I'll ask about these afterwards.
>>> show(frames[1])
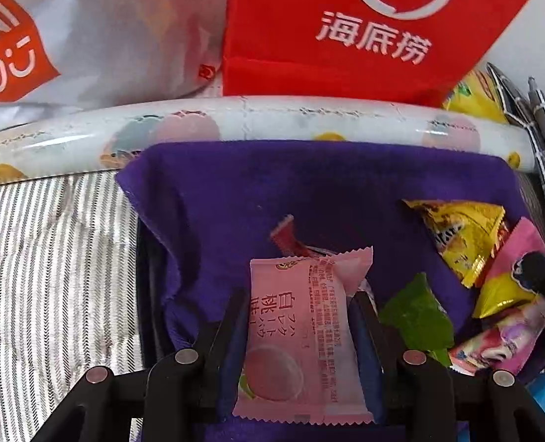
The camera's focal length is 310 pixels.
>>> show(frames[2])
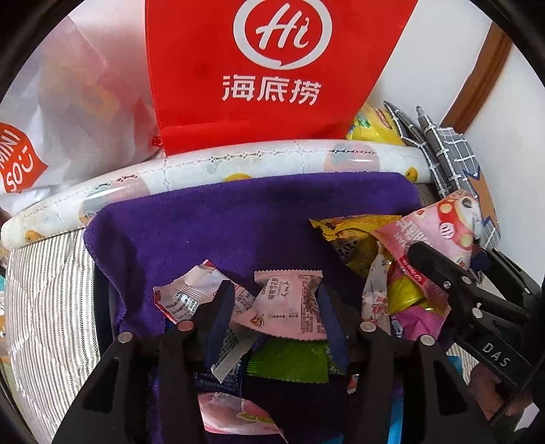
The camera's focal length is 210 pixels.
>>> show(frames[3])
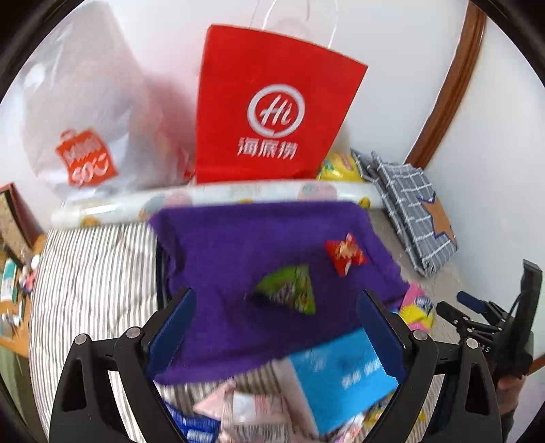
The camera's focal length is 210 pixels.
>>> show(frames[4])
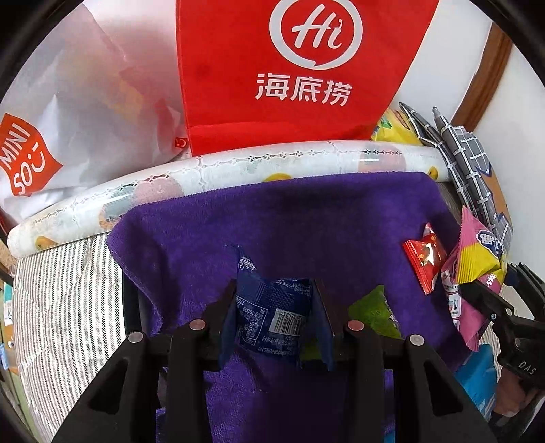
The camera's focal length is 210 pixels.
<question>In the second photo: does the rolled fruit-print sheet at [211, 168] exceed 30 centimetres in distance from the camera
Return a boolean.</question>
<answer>false</answer>
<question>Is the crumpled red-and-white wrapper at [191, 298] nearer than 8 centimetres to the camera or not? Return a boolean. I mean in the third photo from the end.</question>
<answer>false</answer>
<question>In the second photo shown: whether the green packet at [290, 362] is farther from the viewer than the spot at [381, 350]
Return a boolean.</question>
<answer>true</answer>
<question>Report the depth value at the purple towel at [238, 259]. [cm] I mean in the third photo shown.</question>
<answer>Somewhere near 27.2 centimetres.</answer>
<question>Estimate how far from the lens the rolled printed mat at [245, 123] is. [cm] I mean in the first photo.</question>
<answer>The camera is 19.0 centimetres from the rolled printed mat at [245, 123].</answer>
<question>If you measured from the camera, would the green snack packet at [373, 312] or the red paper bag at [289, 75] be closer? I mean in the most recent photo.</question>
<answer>The nearer one is the green snack packet.</answer>
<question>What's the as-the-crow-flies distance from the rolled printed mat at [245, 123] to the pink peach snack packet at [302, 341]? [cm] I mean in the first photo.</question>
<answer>Close to 13.8 centimetres.</answer>
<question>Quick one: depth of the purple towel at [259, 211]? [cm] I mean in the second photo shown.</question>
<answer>The camera is 18.8 centimetres from the purple towel at [259, 211].</answer>
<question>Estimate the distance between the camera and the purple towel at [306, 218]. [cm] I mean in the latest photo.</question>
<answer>Its depth is about 18.4 centimetres.</answer>
